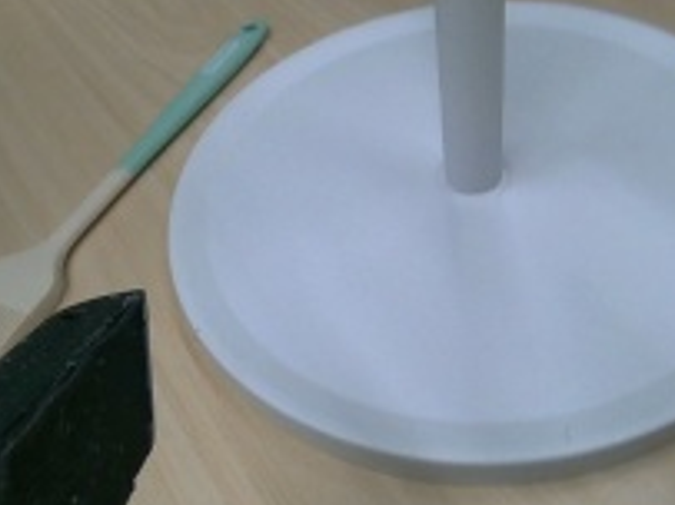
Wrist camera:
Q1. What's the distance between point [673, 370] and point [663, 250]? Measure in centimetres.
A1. 4 cm

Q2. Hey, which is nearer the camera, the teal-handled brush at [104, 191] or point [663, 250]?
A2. Point [663, 250]

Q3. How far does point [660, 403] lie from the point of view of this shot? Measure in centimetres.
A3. 18 cm

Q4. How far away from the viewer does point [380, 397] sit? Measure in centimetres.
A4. 19 cm

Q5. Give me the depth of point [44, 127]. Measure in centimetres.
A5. 31 cm

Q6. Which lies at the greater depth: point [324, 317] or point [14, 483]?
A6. Point [324, 317]

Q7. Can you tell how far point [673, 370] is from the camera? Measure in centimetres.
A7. 19 cm

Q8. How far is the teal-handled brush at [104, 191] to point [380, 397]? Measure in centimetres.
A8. 14 cm

